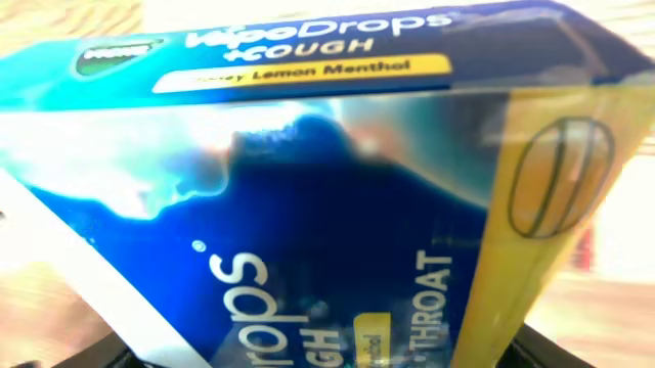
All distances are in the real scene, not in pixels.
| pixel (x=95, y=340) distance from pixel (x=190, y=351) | 46.0 centimeters |
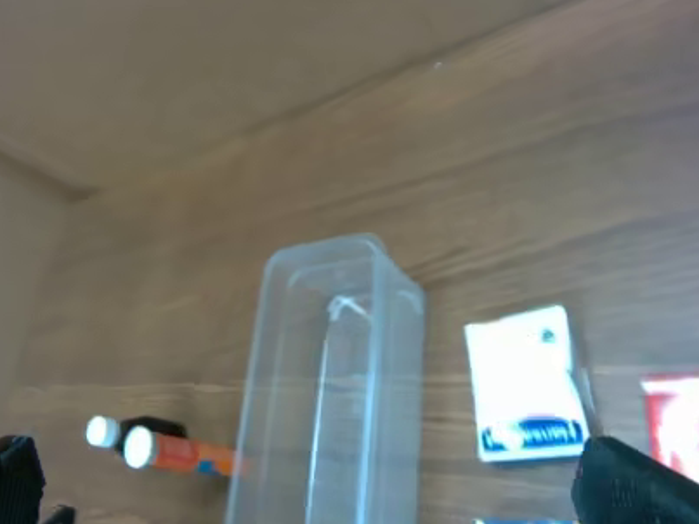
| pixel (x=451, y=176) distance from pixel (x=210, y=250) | 35.7 centimeters |
